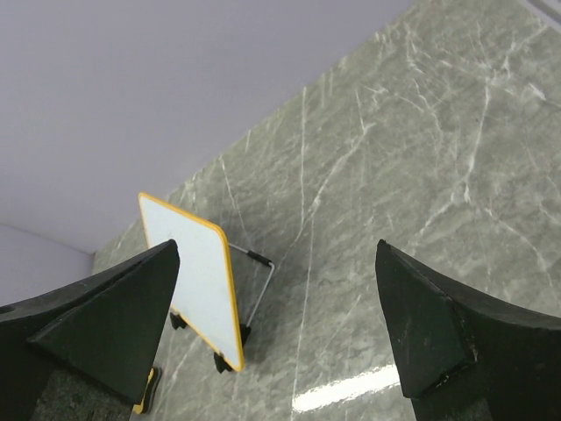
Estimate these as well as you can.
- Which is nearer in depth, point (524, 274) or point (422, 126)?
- point (524, 274)
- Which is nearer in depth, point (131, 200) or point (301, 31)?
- point (301, 31)
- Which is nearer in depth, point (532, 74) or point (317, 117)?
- point (532, 74)
